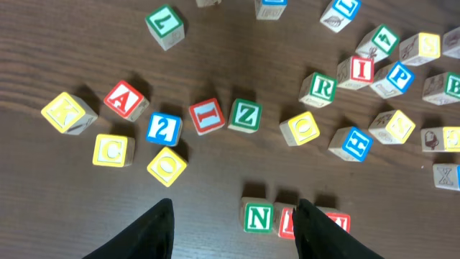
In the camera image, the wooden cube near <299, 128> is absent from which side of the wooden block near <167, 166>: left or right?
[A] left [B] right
[A]
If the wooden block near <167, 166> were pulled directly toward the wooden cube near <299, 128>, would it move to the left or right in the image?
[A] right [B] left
[A]
